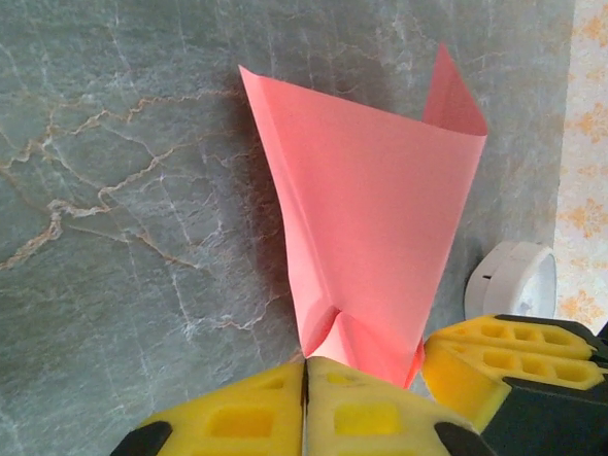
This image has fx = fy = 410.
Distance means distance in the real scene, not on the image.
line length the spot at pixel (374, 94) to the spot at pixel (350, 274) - 3.9 inches
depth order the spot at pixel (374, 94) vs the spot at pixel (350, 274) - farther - the spot at pixel (374, 94)
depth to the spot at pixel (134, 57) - 4.3 inches
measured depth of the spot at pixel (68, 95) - 3.9 inches
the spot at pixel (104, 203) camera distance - 4.2 inches
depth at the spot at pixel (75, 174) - 4.0 inches
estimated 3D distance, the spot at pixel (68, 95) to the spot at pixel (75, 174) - 0.8 inches
